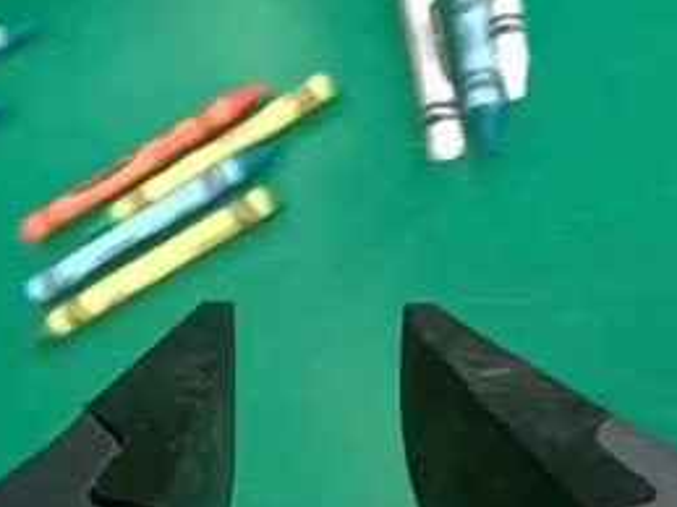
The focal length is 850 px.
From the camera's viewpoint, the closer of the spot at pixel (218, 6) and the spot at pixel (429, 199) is the spot at pixel (429, 199).
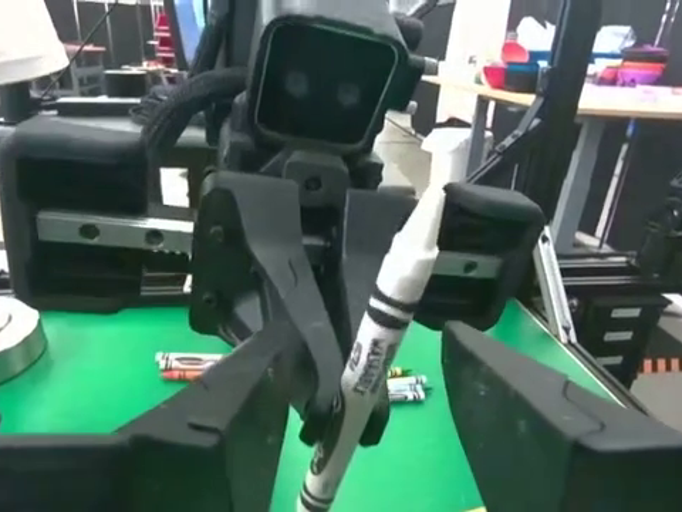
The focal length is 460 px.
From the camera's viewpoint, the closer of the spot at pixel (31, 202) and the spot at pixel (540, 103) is the spot at pixel (31, 202).
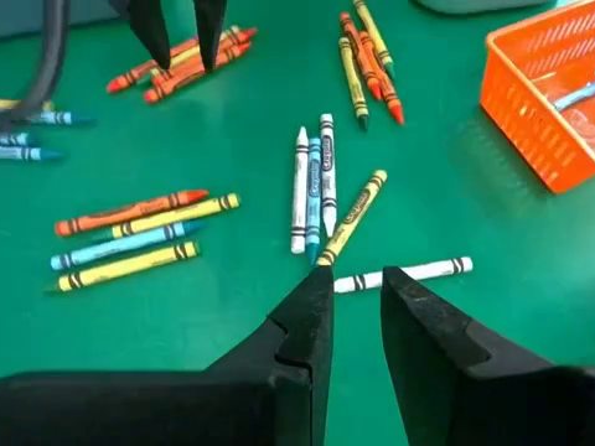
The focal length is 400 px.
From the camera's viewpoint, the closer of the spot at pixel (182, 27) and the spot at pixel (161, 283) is the spot at pixel (161, 283).
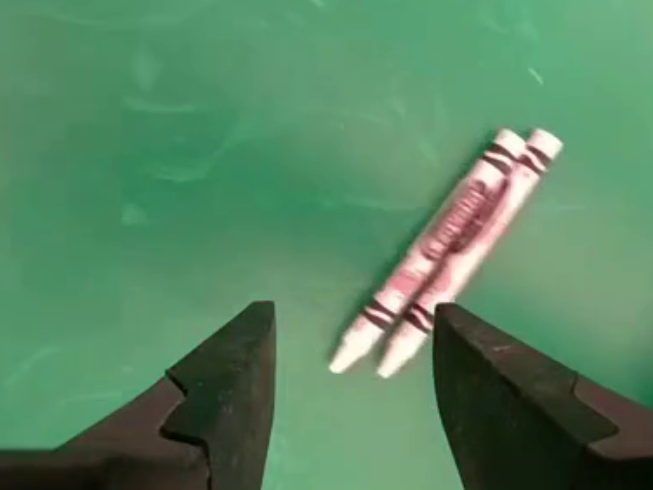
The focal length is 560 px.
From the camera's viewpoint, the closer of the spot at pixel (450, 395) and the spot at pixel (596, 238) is the spot at pixel (450, 395).
